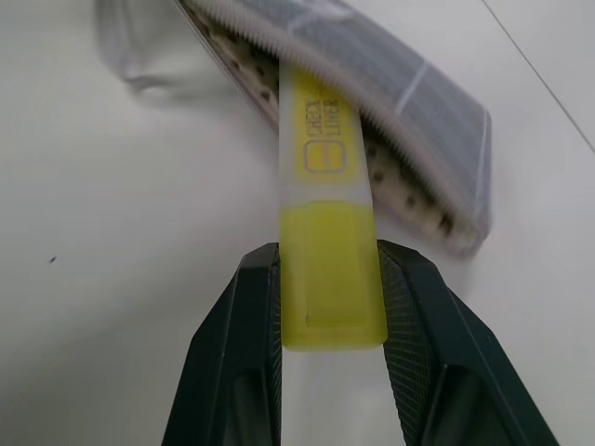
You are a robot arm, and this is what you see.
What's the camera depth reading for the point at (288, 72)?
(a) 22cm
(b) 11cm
b
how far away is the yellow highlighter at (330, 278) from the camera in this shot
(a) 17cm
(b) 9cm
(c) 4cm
b
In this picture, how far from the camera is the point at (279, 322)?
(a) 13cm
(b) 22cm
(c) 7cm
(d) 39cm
c
